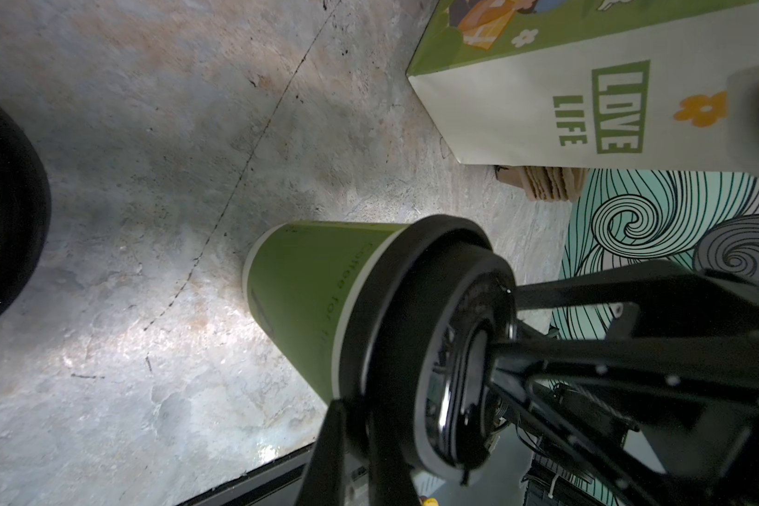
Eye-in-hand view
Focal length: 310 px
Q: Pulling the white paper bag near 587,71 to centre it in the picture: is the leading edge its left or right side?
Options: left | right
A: left
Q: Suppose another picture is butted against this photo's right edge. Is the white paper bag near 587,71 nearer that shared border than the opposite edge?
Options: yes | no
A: yes
